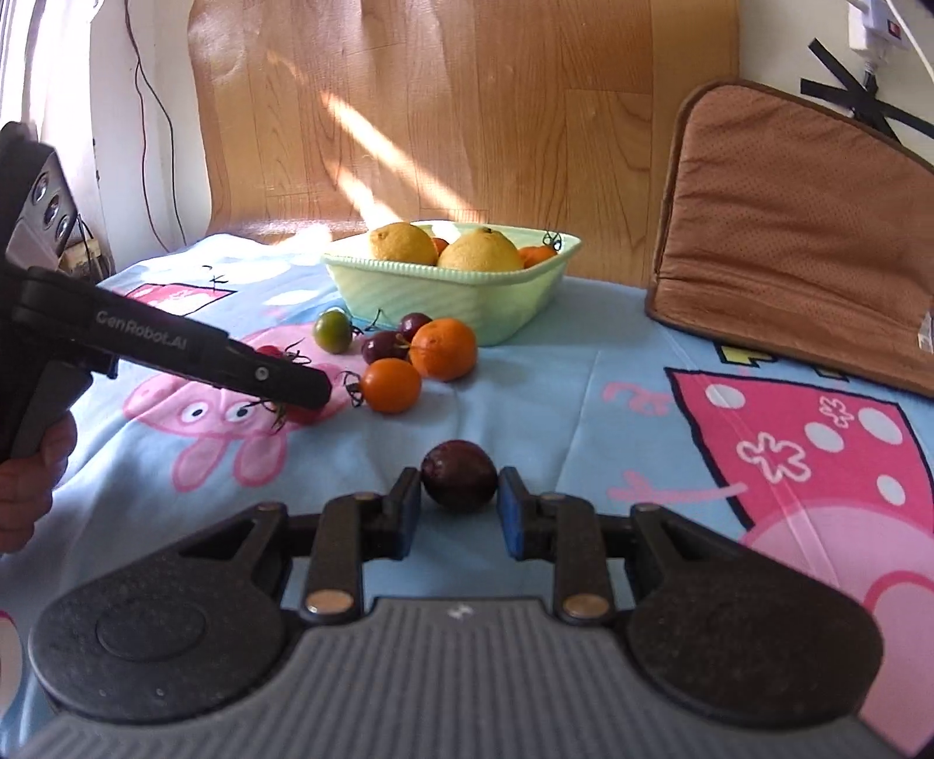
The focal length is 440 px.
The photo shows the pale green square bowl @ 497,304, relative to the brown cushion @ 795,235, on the left.
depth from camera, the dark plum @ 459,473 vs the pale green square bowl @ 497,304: closer
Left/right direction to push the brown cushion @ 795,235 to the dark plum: left.
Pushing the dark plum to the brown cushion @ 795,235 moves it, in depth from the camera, farther
